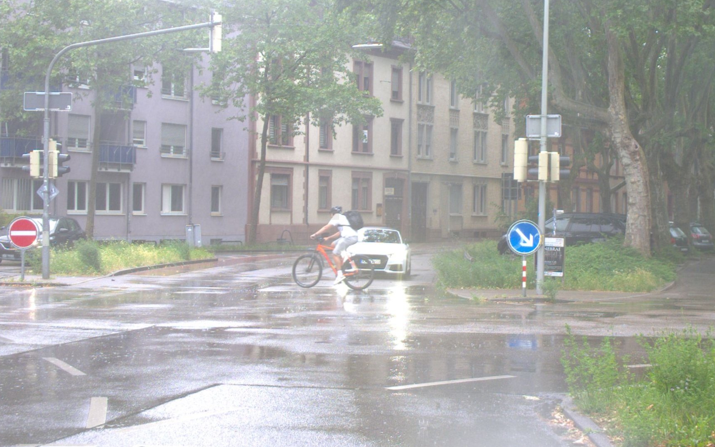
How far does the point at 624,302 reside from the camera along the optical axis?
26765 mm

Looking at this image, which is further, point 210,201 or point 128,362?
point 210,201

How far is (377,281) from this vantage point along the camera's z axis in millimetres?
30988

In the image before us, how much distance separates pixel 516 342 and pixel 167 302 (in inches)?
294

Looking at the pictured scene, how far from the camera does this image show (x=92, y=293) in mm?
29490

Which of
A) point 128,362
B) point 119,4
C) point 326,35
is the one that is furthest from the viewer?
point 326,35

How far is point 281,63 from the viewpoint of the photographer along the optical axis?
216ft

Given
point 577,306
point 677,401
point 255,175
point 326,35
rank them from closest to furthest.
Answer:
point 677,401, point 577,306, point 326,35, point 255,175

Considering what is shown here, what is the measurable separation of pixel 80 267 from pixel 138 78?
60.7 ft

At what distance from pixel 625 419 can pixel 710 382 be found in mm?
899

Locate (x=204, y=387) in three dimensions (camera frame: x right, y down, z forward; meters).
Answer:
(-1.26, 1.34, 11.77)

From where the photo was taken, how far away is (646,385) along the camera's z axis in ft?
34.0

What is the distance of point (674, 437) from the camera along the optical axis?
909cm

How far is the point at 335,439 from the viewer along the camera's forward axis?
9.50m

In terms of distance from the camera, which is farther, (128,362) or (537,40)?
(537,40)

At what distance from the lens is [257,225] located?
72.3 metres

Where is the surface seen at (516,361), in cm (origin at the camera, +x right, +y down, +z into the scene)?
(302, 259, 2707)

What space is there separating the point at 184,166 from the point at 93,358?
38.3 m

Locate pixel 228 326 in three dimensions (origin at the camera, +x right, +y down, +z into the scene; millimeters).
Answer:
(-1611, 1282, 17792)

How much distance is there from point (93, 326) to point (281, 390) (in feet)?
61.5

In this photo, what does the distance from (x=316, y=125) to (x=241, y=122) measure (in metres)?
6.51

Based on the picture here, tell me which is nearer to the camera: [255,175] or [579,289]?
[579,289]

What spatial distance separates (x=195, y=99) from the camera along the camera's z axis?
223ft
